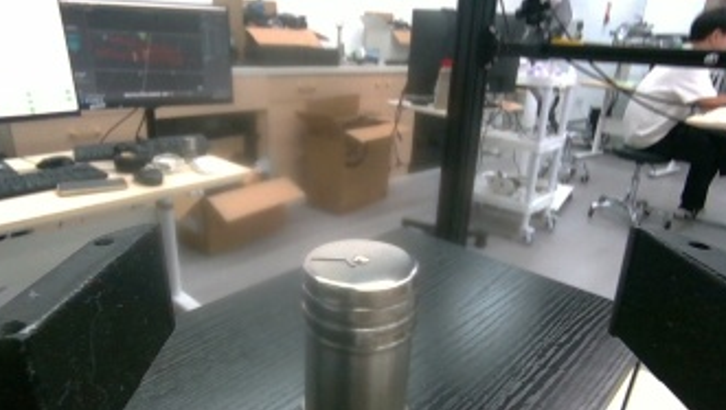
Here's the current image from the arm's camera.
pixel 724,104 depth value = 2.545m
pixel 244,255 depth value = 2.247m
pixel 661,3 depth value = 5.406m
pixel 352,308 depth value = 0.150m
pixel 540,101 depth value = 2.588m
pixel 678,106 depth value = 2.633m
